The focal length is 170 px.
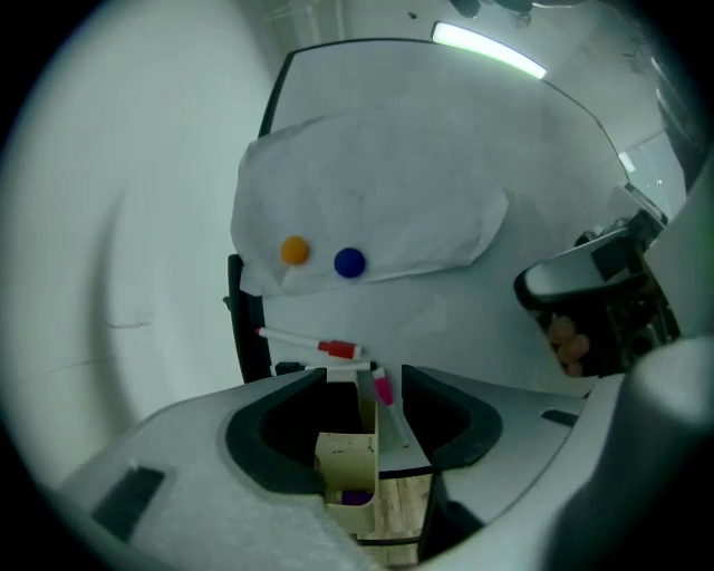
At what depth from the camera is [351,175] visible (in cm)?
15.6

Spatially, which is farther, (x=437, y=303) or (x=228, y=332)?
(x=228, y=332)

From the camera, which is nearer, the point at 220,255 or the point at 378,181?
the point at 378,181

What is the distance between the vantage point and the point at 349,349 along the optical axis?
15.6 cm

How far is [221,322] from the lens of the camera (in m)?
0.224

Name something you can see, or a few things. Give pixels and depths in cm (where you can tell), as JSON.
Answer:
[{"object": "red-capped marker", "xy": [320, 348], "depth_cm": 15.8}, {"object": "white paper sheet", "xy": [367, 180], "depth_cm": 15.5}, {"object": "cream block", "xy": [344, 464]}, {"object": "pink marker", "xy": [383, 389], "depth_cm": 15.4}, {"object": "whiteboard", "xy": [469, 323], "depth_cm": 15.7}]

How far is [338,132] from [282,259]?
0.156 meters

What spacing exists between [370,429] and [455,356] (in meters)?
0.111

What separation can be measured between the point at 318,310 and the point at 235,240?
0.120 m

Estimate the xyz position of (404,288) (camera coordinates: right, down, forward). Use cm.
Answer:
(4.3, 0.3, 16.2)

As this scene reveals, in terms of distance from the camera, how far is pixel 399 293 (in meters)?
0.162

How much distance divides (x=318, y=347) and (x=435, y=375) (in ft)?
0.386

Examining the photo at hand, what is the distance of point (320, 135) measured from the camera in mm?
152

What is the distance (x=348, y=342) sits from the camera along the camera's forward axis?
16.4cm

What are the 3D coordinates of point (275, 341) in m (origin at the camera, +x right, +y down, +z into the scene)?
(-0.093, 0.061, 0.167)

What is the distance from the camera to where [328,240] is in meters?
0.163

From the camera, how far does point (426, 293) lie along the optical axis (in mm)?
161
